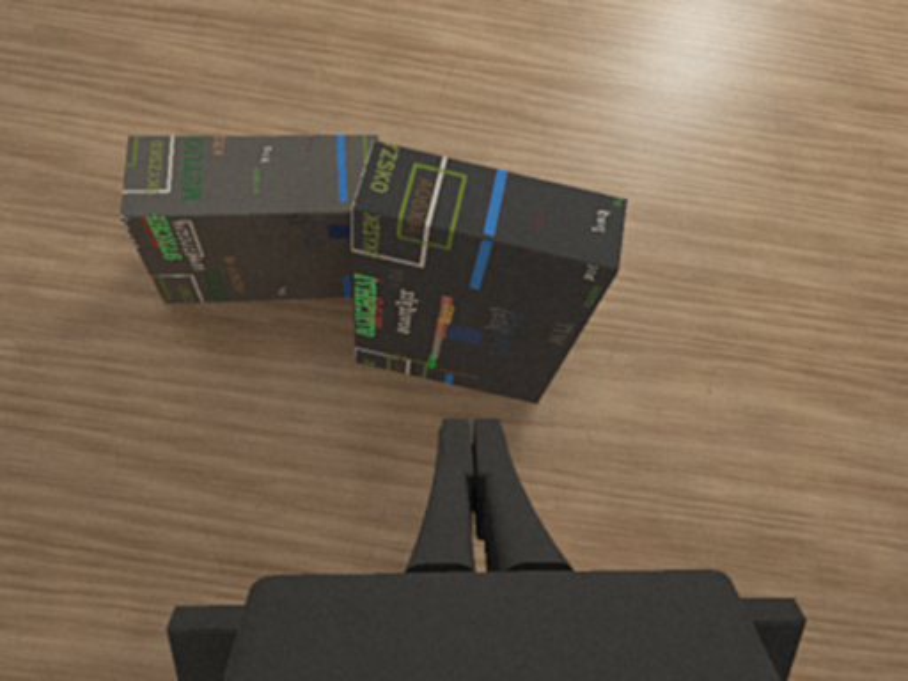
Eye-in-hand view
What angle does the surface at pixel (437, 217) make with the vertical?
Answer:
About 89°
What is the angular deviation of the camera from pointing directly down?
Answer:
About 26°
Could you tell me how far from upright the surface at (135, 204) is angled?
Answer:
About 90°
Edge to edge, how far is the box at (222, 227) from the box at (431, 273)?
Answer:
About 1cm
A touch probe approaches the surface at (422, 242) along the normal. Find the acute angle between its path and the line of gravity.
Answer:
About 90°
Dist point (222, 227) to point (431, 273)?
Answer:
About 14cm
